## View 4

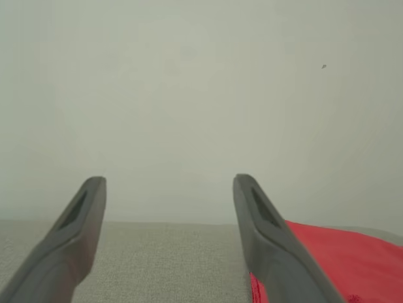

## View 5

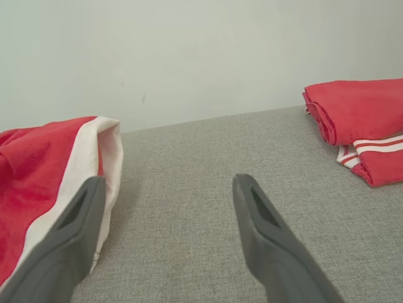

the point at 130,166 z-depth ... 0.351 m.
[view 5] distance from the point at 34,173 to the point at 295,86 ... 0.504 m.
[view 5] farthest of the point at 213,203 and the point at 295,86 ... The point at 295,86.
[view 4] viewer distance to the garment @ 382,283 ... 0.270 m.
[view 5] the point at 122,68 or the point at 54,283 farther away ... The point at 122,68.
